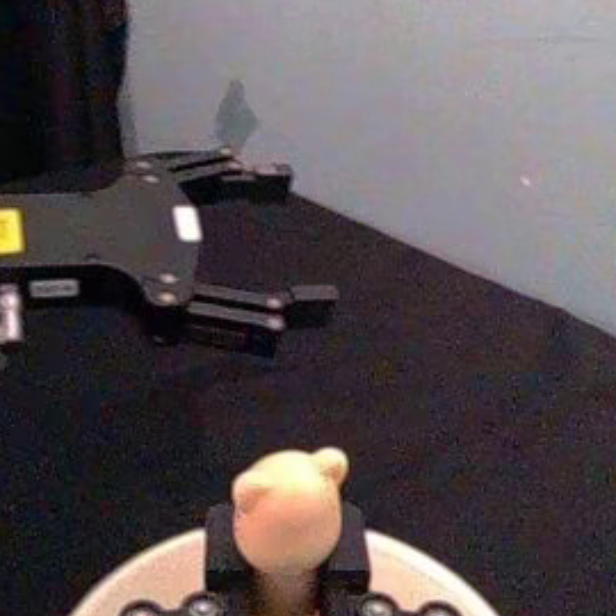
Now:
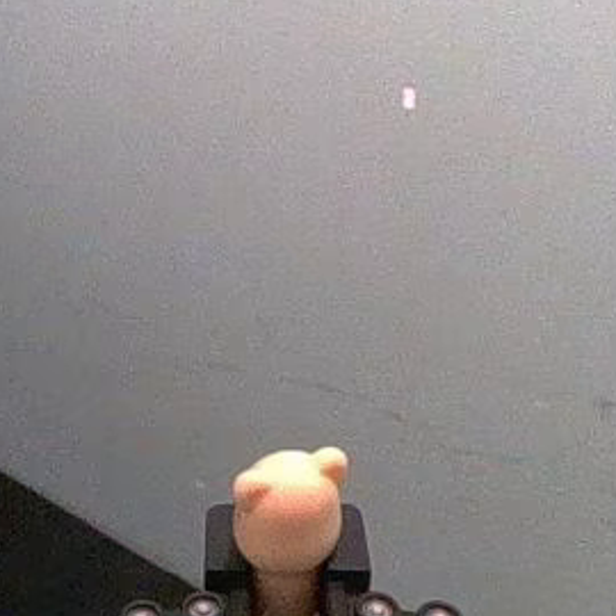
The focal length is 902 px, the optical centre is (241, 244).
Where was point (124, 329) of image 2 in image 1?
[435, 17]
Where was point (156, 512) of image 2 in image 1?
[469, 219]
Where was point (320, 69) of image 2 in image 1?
out of view
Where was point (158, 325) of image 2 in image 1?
[478, 4]
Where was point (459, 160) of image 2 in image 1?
out of view
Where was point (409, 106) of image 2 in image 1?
out of view
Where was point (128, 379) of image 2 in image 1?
[439, 74]
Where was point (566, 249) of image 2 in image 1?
out of view
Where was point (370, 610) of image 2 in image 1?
on the gripper
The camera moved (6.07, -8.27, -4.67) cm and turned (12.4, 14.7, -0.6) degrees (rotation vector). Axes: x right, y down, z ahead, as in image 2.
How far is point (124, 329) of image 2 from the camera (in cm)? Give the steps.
In image 1: (435, 17)
Lens distortion: small
Corrected for the turn = (435, 17) rotated by (-12.4, -14.7, 0.6) degrees = (199, 221)
Shift in y = 221 - 329 = -108 px
Pixels from centre = 221 - 244 = -23 px
Depth = (focal length * move down - pixels from centre * move ahead) / shift = (902 * (-8.27) - (-23) * (-4.67)) / (-108) = (-7459.54 - 107.41) / (-108) = -7566.95 / (-108) = 70.1 cm
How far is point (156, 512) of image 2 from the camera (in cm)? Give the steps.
In image 1: (469, 219)
Lens distortion: small
Corrected for the turn = (469, 219) rotated by (-12.4, -14.7, 0.6) degrees = (233, 416)
Shift in y = 416 - 512 = -96 px
Pixels from centre = 416 - 244 = 172 px
Depth = (focal length * move down - pixels from centre * move ahead) / shift = (902 * (-8.27) - 172 * (-4.67)) / (-96) = (-7459.54 - (-803.24)) / (-96) = -6656.3 / (-96) = 69.3 cm
